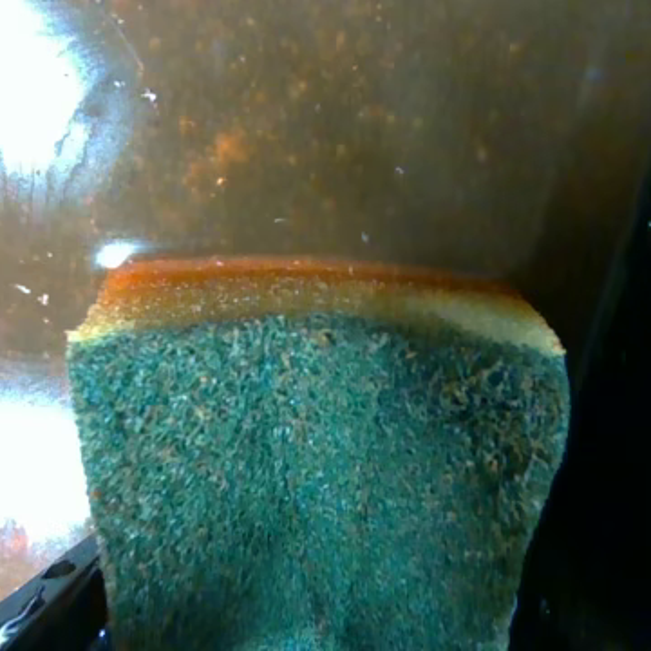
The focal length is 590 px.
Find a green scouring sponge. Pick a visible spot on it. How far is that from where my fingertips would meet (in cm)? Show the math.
Where the fingertips would meet: pixel (333, 535), depth ≈ 9.5 cm
Green scouring sponge: pixel (322, 400), depth ≈ 7.0 cm
Forward = object depth − fingertip depth = 7.0 − 9.5 = -2.5 cm
Right of the fingertips ≈ -0.1 cm
Down from the fingertips ≈ -2.5 cm
Distance = √(forward² + right² + down²) = √((-2.5)² + (-0.1)² + (-2.5)²) = 3.5 cm
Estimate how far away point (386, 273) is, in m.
0.08
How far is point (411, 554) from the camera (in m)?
0.08
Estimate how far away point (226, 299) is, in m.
0.07
